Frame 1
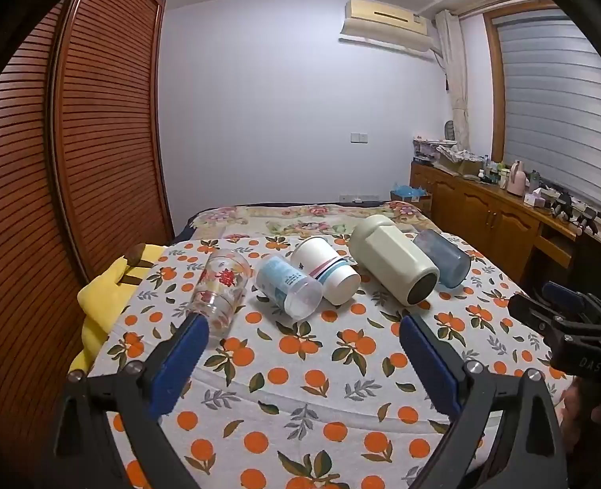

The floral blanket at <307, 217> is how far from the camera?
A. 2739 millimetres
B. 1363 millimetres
B.
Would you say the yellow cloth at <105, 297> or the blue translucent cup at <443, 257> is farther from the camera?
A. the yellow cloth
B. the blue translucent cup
A.
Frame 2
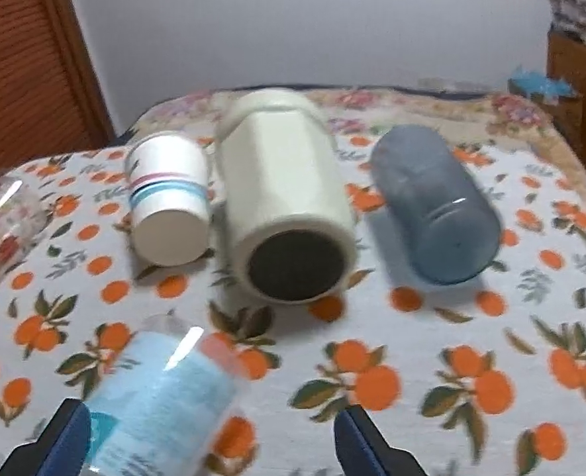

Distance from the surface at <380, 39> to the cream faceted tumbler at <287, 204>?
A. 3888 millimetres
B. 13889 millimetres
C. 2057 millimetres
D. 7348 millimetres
C.
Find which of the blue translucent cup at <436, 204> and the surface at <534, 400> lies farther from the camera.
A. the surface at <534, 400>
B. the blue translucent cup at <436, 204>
B.
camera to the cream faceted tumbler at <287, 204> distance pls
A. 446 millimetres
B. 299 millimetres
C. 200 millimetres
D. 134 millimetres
C.
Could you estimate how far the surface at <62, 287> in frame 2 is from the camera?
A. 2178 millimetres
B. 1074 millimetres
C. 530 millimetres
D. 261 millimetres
D.
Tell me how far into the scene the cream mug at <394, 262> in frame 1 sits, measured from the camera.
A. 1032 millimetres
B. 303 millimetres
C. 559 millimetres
B.
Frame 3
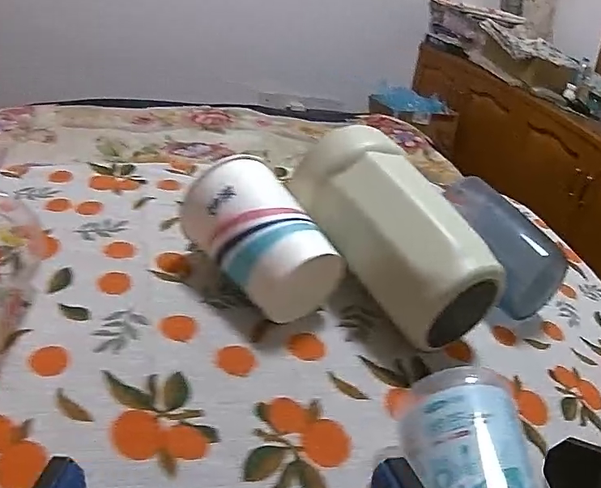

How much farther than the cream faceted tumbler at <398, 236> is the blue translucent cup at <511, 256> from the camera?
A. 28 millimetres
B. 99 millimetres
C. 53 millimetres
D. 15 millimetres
C.
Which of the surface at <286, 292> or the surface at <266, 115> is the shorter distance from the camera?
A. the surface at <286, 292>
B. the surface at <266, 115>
A.
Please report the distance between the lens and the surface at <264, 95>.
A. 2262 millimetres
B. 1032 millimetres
A.
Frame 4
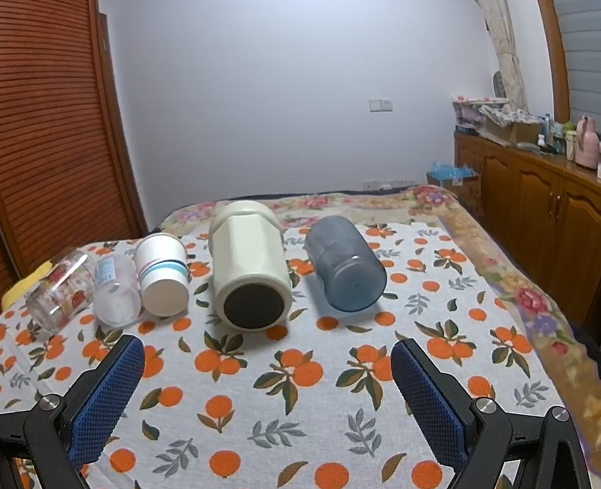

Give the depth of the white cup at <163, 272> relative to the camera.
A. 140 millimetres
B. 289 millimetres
B.
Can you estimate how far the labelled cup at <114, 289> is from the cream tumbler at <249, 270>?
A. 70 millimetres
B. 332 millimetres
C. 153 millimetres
C.
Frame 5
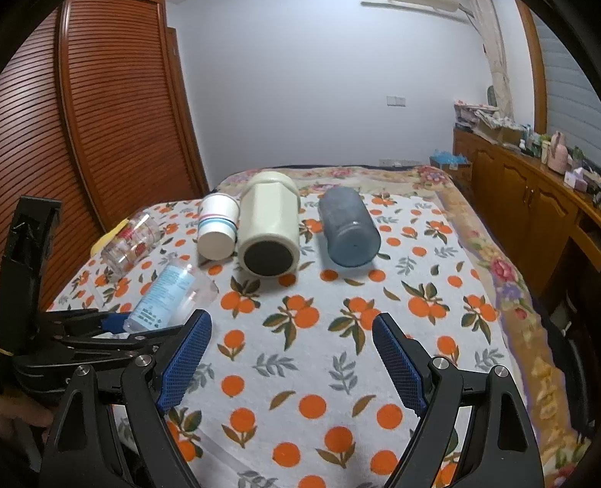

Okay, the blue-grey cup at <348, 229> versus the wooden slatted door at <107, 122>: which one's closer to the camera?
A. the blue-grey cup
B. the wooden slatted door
A.
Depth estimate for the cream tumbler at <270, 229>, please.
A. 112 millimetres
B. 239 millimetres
B.
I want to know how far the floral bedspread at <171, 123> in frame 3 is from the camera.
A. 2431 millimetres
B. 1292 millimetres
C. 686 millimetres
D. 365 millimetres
B.
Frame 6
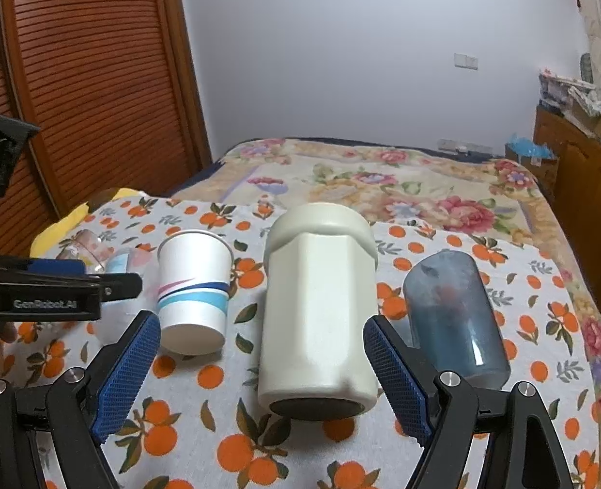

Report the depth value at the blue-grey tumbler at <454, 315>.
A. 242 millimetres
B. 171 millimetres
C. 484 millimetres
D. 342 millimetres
B.
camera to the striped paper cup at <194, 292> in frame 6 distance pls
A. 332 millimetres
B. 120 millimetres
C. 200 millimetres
C.
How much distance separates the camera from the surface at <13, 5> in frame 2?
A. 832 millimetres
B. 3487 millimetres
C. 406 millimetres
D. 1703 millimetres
A.
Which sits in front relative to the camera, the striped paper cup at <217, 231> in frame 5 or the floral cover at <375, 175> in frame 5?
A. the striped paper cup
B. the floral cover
A.
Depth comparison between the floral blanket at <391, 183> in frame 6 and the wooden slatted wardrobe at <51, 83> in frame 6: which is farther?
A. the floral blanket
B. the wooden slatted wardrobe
A.
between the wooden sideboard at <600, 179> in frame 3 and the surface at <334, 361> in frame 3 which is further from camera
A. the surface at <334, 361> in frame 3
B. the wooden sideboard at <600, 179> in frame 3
B.
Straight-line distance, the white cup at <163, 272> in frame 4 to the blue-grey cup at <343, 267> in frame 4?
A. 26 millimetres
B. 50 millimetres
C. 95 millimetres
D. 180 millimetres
D.
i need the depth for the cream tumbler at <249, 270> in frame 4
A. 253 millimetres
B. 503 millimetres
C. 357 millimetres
A.
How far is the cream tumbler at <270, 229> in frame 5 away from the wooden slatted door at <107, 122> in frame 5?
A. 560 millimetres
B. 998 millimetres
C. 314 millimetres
B.
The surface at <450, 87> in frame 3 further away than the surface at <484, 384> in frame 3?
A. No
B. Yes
B.
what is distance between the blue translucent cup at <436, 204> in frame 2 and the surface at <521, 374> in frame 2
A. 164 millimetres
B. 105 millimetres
B.
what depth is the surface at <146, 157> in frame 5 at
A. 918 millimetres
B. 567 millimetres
A.
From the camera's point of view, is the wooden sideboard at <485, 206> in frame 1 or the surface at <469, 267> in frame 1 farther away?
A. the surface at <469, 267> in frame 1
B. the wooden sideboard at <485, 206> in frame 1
B.
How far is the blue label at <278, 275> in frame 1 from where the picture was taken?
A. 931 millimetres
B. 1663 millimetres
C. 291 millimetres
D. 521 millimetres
C.
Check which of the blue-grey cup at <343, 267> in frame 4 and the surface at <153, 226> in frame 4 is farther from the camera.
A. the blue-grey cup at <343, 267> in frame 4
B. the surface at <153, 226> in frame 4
B.
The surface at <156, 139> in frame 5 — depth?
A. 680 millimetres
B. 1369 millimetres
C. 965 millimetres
C.
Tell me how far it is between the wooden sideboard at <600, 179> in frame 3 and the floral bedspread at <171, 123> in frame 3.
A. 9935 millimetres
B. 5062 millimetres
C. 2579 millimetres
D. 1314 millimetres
D.
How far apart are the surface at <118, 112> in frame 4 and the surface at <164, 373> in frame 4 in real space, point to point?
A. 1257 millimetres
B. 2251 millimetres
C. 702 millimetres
B.
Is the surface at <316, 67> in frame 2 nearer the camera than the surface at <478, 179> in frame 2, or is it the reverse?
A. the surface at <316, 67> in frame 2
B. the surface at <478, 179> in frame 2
B.
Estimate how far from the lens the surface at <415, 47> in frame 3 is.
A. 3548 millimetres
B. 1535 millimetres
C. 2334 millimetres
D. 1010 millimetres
C.
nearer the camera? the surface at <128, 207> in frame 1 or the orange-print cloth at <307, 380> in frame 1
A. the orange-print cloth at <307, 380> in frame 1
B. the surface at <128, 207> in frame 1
A.
